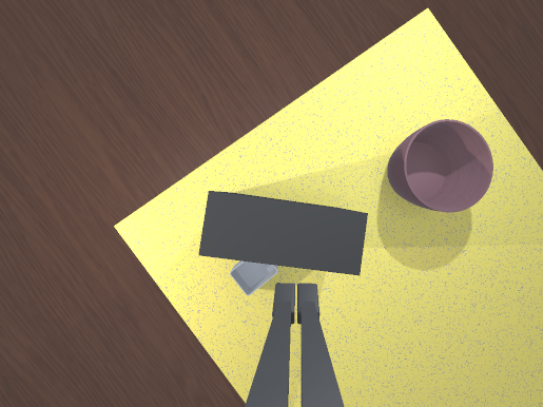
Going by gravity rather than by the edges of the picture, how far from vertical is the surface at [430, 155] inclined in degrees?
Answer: around 89°
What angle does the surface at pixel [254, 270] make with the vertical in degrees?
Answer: around 90°
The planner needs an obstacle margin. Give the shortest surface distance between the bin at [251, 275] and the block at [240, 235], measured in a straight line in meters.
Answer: around 0.010 m
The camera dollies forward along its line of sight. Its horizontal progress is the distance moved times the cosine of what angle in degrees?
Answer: around 88°
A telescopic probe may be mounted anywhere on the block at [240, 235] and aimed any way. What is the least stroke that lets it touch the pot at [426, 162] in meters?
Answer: around 0.100 m
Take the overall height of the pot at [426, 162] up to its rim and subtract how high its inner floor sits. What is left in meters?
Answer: around 0.093 m
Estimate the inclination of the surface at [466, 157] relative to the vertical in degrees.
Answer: around 8°
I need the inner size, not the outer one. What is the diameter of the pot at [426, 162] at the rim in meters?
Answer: around 0.143 m
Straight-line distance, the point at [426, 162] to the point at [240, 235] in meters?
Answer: around 0.392 m
